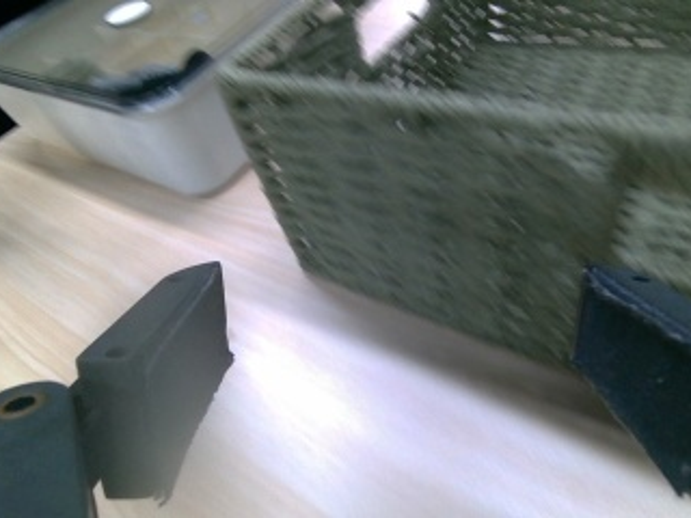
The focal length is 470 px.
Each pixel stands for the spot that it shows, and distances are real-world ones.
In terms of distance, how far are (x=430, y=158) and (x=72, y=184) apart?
1.129ft

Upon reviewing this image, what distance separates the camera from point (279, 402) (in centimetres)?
21.4

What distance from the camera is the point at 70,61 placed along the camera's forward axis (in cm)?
46.7

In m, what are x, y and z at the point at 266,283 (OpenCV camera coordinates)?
(-0.044, 0.014, 0.262)

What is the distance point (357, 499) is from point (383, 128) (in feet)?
0.45

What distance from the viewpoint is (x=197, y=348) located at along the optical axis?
0.08 metres

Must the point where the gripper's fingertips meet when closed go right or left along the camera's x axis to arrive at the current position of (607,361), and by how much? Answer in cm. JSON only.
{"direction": "right", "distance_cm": 3.6}

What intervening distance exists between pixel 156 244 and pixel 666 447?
0.969 feet

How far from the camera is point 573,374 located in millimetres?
188

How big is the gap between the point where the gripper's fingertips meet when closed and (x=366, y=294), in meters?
0.13

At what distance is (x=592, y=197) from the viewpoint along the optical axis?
12.6 centimetres

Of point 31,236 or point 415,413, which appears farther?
point 31,236

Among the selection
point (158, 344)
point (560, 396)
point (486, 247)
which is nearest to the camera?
point (158, 344)

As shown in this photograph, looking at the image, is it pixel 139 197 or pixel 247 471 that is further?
pixel 139 197

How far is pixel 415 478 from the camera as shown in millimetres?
179

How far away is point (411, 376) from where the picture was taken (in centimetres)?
20.6

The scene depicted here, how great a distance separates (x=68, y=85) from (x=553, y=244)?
32.6 cm

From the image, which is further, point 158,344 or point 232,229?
point 232,229

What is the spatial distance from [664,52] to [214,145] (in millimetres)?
305

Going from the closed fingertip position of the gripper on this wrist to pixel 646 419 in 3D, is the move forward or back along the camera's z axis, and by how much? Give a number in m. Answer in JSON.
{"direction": "back", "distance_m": 0.038}

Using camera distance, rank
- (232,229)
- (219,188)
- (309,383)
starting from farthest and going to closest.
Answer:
(219,188)
(232,229)
(309,383)

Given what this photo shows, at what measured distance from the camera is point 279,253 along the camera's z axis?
0.28 meters

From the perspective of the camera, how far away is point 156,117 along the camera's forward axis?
272 millimetres

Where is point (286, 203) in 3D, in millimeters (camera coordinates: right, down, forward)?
(-27, -25, 218)

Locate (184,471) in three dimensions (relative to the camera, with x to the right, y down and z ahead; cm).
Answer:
(-7.0, 9.2, 20.4)

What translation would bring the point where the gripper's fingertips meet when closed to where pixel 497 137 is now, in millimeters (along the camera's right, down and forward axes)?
(31, -42, 17)
